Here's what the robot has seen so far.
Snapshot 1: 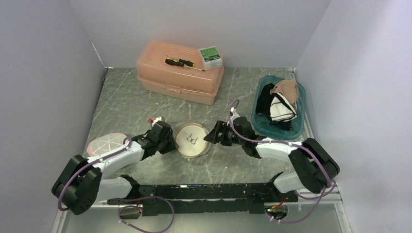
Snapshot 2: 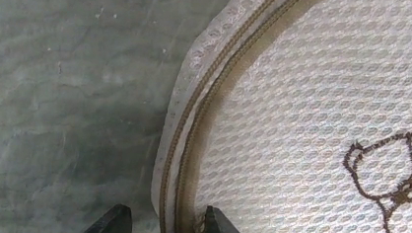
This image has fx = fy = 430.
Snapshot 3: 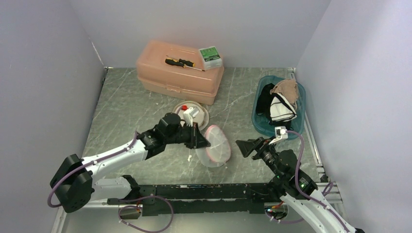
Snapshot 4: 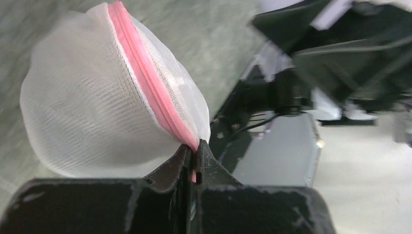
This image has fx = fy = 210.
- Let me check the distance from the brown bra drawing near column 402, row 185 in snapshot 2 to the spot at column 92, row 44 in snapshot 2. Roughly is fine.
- About 117 mm.
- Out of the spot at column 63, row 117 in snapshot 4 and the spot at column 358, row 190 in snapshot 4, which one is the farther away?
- The spot at column 358, row 190 in snapshot 4.
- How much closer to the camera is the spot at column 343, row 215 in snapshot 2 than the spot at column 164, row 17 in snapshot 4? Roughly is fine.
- 181 mm.
